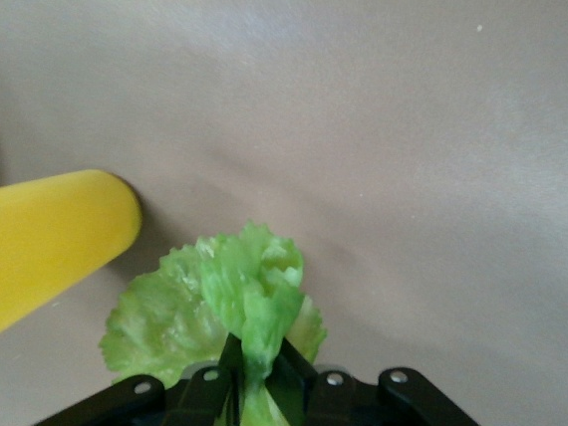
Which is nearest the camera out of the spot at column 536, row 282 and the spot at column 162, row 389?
The spot at column 162, row 389

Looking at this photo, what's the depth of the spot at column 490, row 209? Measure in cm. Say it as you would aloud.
Seventeen centimetres

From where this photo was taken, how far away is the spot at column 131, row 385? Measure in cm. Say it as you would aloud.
Eleven centimetres

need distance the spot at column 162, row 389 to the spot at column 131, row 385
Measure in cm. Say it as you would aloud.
One centimetre

